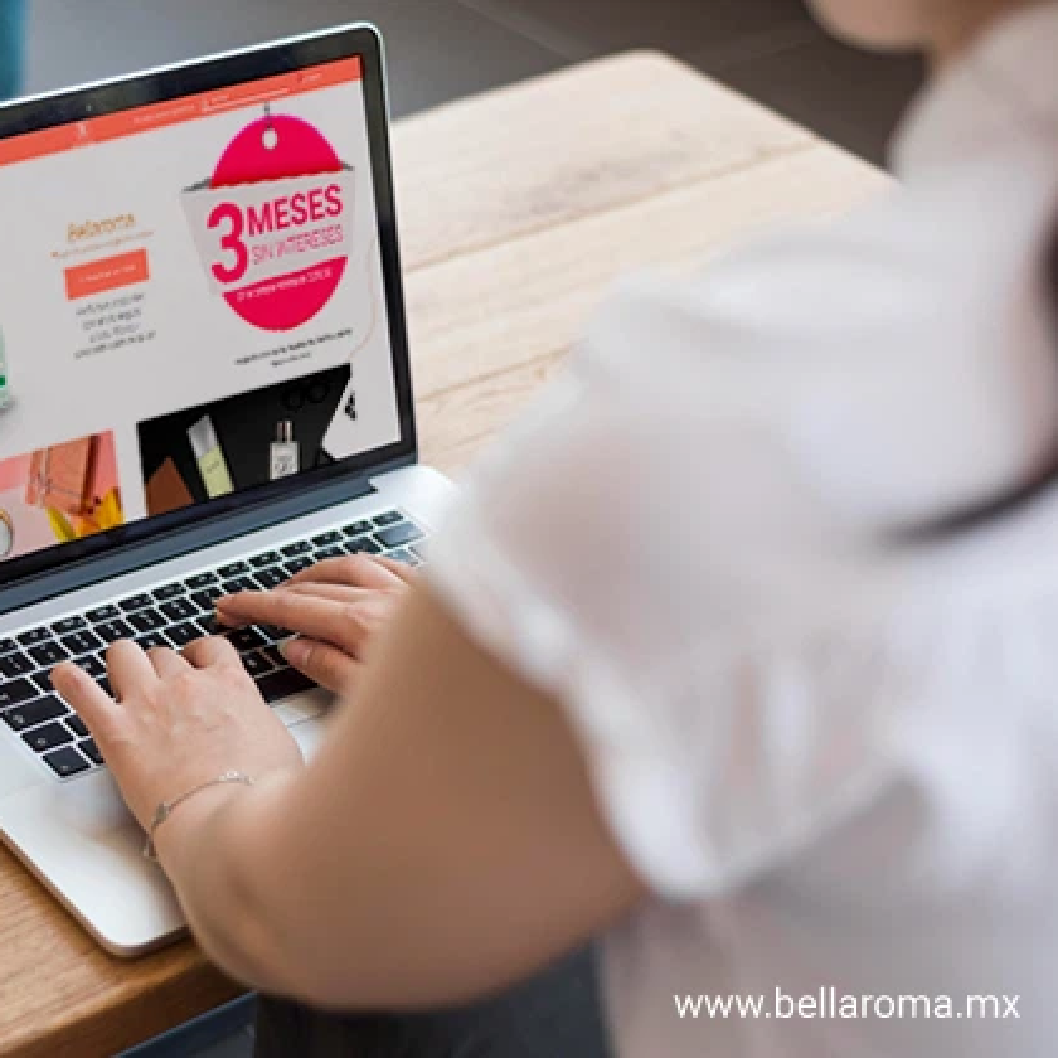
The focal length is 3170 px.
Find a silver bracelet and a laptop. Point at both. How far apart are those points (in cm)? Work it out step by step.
Silver bracelet: at (180, 799), depth ≈ 120.4 cm
Laptop: at (91, 411), depth ≈ 139.8 cm
Gap in the image plane ≈ 16.0 cm
Depth gap = 139.8 - 120.4 = 19.4 cm
Straight-line distance = √(gap in the image plane² + depth gap²) = √(16.0² + 19.4²) = 25.1 cm
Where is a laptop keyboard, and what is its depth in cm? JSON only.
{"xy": [157, 628], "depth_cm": 138.2}
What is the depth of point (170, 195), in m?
1.39
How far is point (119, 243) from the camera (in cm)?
138.6
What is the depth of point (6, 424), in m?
1.38
